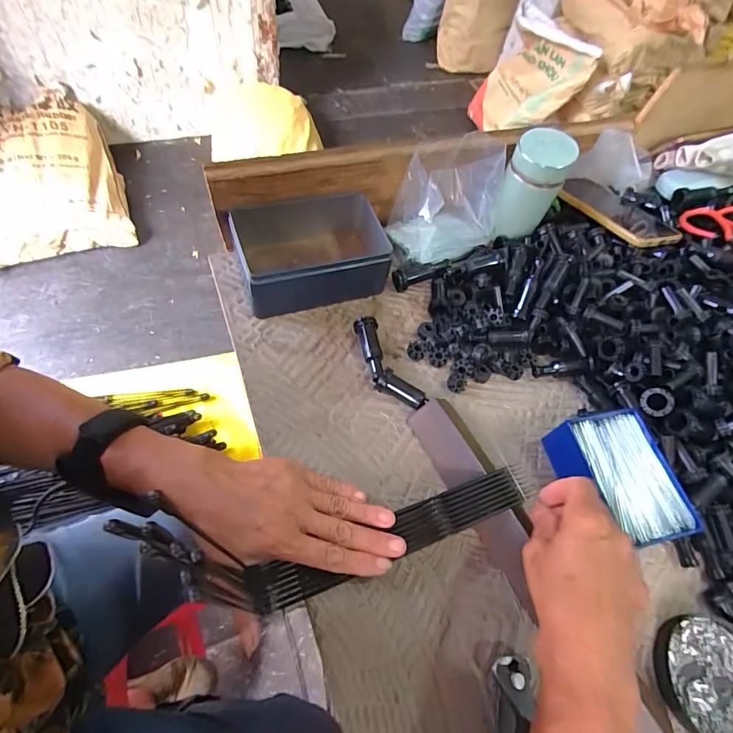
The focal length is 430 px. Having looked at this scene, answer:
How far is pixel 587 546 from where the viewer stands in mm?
259

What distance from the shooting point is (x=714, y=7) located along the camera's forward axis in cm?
157.1

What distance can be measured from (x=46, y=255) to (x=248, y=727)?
1.39 meters

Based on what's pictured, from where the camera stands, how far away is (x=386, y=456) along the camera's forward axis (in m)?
0.38

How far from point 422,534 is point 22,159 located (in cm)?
161.7

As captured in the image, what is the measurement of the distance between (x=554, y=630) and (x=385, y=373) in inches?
9.06

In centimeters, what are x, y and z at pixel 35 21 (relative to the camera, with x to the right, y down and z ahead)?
(-96.2, -100.1, 123.6)

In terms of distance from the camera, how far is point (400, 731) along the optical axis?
11.28 inches

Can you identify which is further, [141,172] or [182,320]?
[141,172]

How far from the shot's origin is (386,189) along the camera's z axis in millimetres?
482

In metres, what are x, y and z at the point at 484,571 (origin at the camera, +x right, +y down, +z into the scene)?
(0.095, 0.166, 0.345)

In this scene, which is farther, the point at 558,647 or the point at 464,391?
the point at 464,391

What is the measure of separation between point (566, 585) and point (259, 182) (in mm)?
410

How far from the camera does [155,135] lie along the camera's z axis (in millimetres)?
1600

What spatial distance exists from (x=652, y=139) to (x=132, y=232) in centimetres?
138.6

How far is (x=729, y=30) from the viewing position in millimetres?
1681

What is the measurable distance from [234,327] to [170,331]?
0.98 m

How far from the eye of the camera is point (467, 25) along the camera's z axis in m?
2.09

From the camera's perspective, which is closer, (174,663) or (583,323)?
(583,323)

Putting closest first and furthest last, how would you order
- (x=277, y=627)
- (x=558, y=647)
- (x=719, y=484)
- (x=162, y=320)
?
(x=558, y=647), (x=719, y=484), (x=277, y=627), (x=162, y=320)

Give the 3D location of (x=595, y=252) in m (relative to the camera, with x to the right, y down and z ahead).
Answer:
(0.259, -0.129, 0.482)

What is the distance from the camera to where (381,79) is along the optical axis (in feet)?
6.36

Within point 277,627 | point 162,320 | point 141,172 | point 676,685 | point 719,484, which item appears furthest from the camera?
point 141,172
